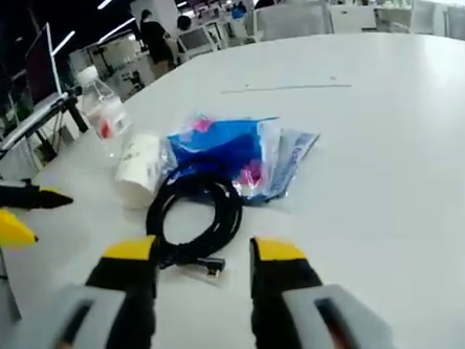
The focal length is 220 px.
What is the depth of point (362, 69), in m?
0.375
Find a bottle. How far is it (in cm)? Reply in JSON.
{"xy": [103, 107], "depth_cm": 30.4}
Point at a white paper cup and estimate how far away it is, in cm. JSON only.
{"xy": [140, 166], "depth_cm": 24.9}
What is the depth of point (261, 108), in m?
0.377
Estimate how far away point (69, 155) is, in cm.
54.3
